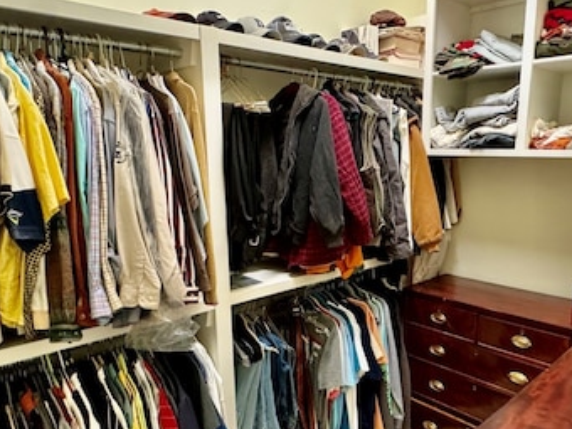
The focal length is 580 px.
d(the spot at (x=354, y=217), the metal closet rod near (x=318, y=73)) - 0.7 m
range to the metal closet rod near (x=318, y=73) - 2.3 m
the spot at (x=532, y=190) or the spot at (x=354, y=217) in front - the spot at (x=354, y=217)
